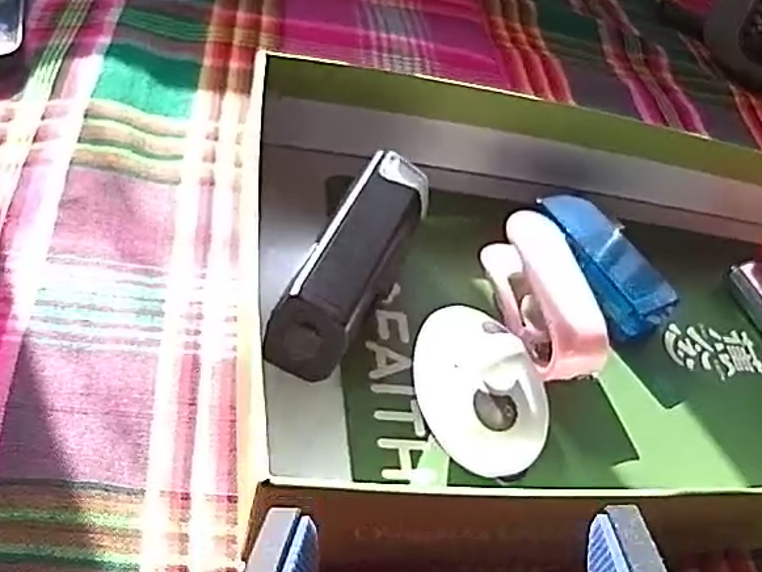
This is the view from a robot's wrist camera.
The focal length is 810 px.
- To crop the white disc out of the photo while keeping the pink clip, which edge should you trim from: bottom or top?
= bottom
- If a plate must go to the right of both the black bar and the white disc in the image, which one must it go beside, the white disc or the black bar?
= the white disc
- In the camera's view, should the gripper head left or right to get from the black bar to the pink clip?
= right
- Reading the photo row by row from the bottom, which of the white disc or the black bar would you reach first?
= the white disc
